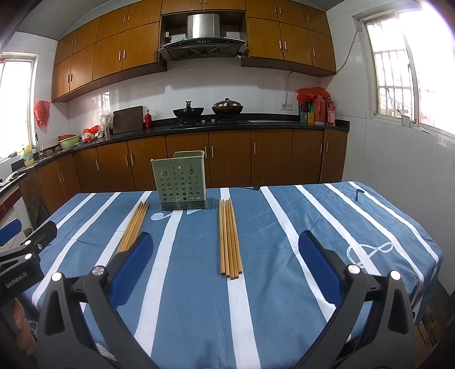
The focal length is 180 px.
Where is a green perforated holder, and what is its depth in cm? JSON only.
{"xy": [181, 174], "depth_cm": 42.0}
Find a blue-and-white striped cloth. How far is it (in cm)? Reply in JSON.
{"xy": [190, 317], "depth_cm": 18.5}
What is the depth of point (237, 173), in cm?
163.7
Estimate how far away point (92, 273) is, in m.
0.056
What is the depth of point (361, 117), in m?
1.324
